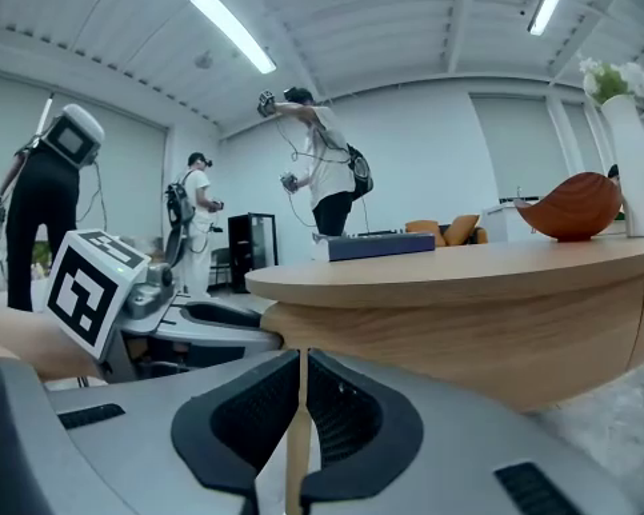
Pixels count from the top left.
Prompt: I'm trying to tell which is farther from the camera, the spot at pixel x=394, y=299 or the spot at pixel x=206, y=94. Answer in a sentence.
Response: It's the spot at pixel x=206, y=94.

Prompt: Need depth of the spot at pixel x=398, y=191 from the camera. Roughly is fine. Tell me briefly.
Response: Somewhere near 2.5 m.

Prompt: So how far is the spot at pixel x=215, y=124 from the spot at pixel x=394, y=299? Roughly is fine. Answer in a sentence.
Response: My estimate is 4.2 m.

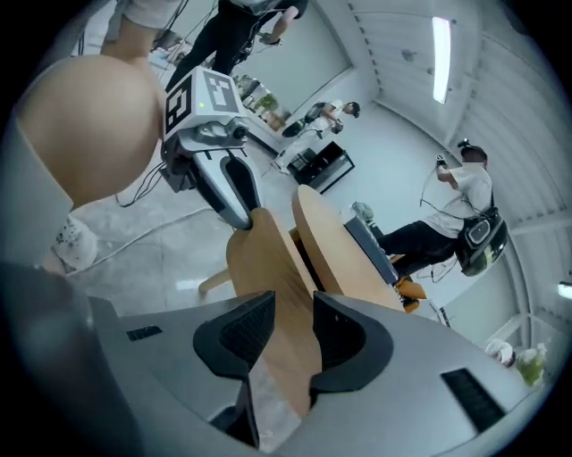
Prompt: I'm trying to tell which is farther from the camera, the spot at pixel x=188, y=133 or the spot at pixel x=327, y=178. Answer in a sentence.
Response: It's the spot at pixel x=327, y=178.

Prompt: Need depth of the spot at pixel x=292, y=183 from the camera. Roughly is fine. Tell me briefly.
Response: Somewhere near 2.2 m.

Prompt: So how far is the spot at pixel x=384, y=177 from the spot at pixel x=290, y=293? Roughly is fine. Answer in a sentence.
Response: My estimate is 2.9 m.

